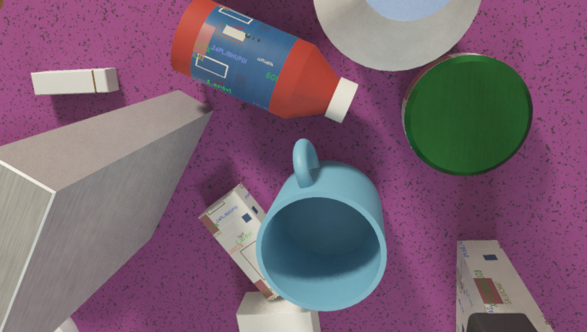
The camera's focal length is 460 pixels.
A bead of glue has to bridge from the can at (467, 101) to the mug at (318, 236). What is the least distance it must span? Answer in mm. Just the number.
43
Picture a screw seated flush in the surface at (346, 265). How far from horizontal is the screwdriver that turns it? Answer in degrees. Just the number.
1
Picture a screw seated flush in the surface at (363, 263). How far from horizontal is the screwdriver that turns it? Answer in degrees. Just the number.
1
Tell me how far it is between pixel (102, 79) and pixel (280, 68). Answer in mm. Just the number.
155
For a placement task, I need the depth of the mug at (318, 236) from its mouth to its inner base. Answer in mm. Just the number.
76
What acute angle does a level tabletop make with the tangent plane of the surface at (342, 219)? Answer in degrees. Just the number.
0
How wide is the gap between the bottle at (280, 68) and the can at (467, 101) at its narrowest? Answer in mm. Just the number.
36
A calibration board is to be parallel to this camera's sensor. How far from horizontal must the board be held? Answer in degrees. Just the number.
18
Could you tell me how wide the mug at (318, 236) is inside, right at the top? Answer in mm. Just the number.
81
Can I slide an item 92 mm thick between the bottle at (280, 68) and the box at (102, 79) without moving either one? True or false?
False
